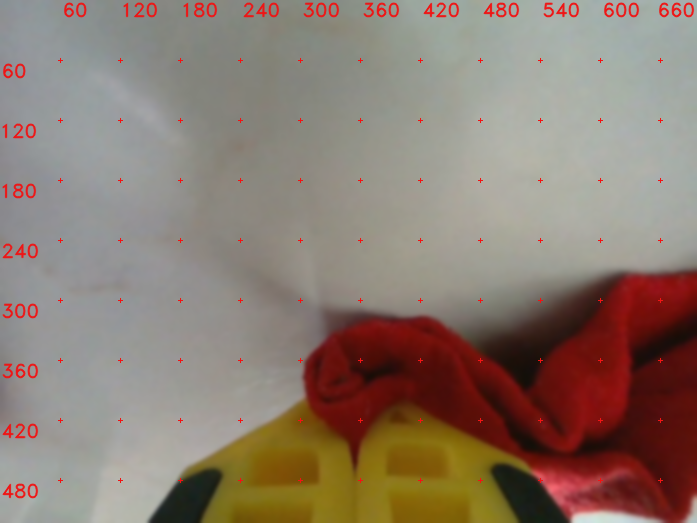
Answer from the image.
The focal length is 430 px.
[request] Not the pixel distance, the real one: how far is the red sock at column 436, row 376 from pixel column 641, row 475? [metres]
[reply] 0.045 m
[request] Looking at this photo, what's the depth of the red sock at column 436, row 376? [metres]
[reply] 0.081 m
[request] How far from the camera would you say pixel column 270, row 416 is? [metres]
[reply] 0.103 m
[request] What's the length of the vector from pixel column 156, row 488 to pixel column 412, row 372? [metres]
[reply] 0.090 m
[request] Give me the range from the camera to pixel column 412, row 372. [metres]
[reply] 0.082 m
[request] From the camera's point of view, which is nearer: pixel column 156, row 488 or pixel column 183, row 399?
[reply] pixel column 183, row 399
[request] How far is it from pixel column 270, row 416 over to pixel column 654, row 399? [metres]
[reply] 0.083 m
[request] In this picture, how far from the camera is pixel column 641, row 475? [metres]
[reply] 0.082 m
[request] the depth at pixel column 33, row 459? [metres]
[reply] 0.109 m
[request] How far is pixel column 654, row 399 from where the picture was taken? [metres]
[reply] 0.086 m
